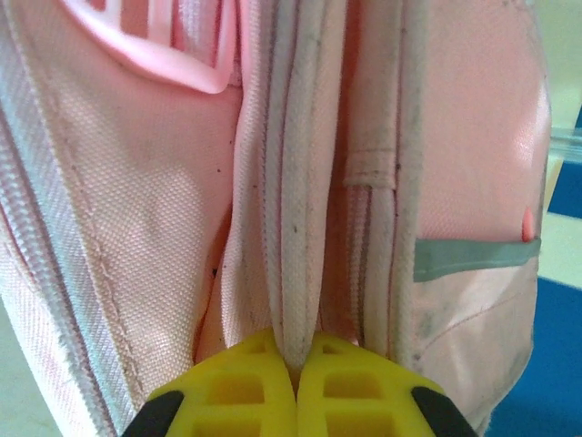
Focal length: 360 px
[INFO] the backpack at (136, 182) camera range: 8.4 centimetres
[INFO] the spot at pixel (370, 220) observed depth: 8.6 centimetres
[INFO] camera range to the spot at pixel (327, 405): 5.9 centimetres
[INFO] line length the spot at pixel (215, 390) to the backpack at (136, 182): 5.0 centimetres
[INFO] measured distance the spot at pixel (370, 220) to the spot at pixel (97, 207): 6.3 centimetres
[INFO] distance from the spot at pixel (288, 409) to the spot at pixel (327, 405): 0.7 centimetres
